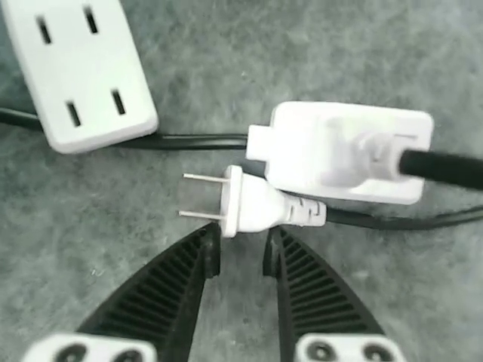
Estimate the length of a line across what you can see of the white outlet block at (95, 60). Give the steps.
True size ≈ 3.0 cm
Opposite edges: (25, 83), (135, 47)
Size in the image = sqrt((135 - 25)^2 + (83 - 47)^2) = 116 px
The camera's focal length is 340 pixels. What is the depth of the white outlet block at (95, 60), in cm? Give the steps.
Depth = focal length * true size / size in the image = 340 * 3.0 / 116 = 8.8 cm
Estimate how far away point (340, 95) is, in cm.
12.0
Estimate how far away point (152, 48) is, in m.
0.11
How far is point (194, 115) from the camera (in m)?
0.12
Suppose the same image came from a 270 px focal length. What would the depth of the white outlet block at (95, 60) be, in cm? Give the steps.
Depth = focal length * true size / size in the image = 270 * 3.0 / 116 = 7.0 cm
